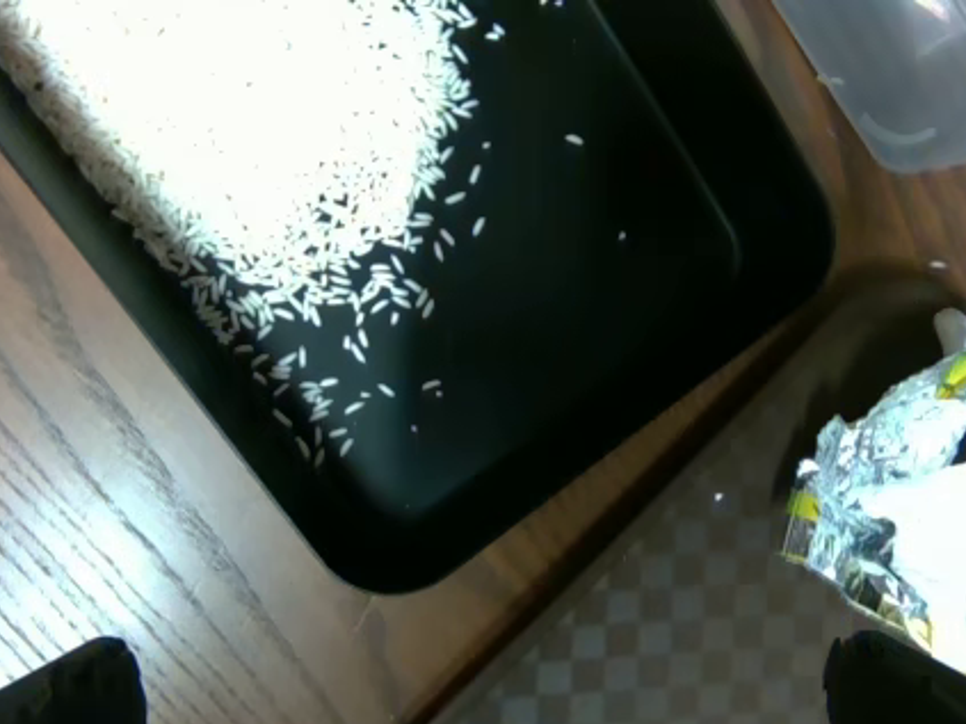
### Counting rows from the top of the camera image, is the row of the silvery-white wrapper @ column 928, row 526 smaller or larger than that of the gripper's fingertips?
smaller

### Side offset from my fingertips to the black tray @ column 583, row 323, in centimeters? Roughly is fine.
4 centimeters right

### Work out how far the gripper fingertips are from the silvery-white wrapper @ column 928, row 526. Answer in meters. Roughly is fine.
0.22 meters

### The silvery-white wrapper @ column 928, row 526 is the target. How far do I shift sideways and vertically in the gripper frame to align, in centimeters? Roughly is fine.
15 centimeters right and 7 centimeters down

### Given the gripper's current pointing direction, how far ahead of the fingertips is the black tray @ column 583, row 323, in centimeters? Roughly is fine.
17 centimeters

